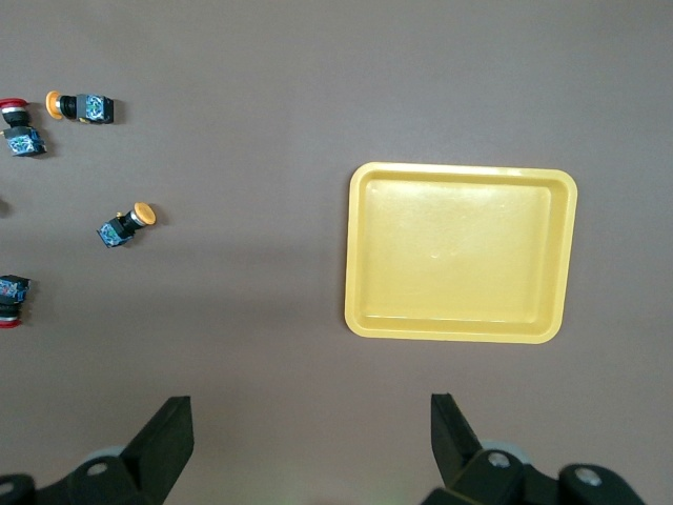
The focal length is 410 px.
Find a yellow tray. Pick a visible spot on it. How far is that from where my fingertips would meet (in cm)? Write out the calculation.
Where the fingertips would meet: pixel (312, 402), depth ≈ 16.4 cm
Yellow tray: pixel (459, 249), depth ≈ 63.3 cm
Ahead = object depth − fingertip depth = 63.3 − 16.4 = 46.9 cm
Right of the fingertips ≈ 19.8 cm
Down from the fingertips ≈ -6.7 cm
Total distance = √(ahead² + right² + down²) = √(46.9² + 19.8² + (-6.7)²) = 51.3 cm
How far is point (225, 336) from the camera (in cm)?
65.9
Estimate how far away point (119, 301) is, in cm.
65.3
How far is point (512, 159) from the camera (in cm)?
61.0
